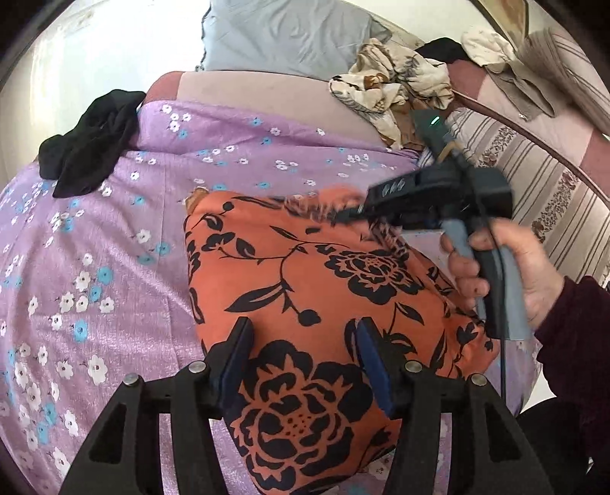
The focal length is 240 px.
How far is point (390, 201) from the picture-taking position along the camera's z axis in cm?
18.0

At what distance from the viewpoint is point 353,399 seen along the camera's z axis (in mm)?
102

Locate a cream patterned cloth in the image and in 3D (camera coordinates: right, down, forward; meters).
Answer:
(392, 88), at (0.291, -0.569, 0.568)

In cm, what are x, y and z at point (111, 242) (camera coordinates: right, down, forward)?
(-24.1, -2.4, 21.9)

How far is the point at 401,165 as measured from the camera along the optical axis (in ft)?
2.135

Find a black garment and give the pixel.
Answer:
(88,149)

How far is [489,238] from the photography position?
13.9 centimetres

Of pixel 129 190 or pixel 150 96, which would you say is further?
pixel 150 96

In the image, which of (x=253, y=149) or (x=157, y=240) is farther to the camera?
(x=253, y=149)

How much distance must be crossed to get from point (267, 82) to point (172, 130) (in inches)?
11.09

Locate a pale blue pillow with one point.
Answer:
(286, 34)

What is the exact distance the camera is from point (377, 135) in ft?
2.062

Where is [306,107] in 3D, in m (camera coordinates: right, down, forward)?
(0.006, -0.409, 0.521)

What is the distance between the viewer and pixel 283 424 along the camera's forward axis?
92 mm

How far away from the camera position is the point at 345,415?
0.318 ft

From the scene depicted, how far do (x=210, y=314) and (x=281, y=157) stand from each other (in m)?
0.442

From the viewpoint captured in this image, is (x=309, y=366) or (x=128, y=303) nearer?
(x=309, y=366)

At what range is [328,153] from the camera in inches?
21.50

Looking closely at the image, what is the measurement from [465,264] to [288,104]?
56.0 centimetres

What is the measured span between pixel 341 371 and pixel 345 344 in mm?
16
